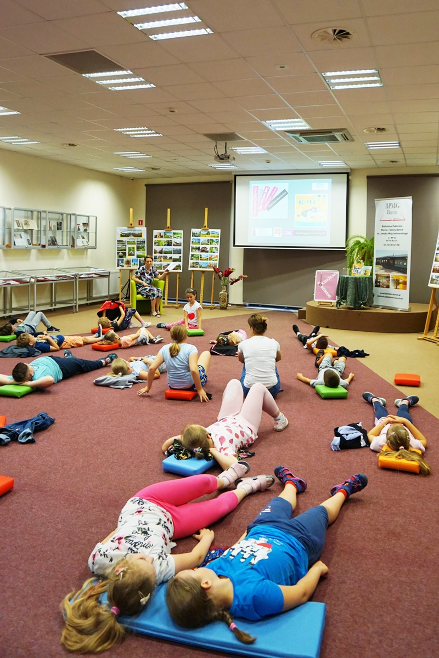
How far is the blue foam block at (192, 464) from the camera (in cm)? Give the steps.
Endpoints: (162, 460), (214, 465)
Actual size ≈ 35.9 cm
Size in the image = √((214 - 162)² + (465 - 460)²) = 52 px
Focal length ≈ 540 px
Distance = focal length · actual size / size in the image = 540 · 35.9 / 52 = 372.8 cm
